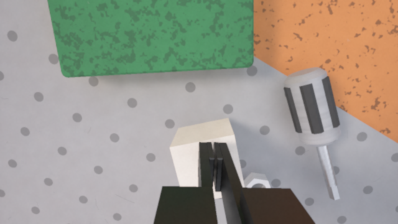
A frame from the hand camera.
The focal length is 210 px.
Query: Camera distance of the sponge @ <151, 35>?
Result: 10.7cm.
Query: Camera distance of pixel <23, 101>?
Result: 14.3cm.
Query: Camera distance of the nut @ <256, 179>?
Result: 13.9cm.
Query: Camera distance of the screwdriver @ <315, 117>?
Result: 11.3cm.
Query: Camera distance of the block @ <190, 146>?
Result: 10.9cm.
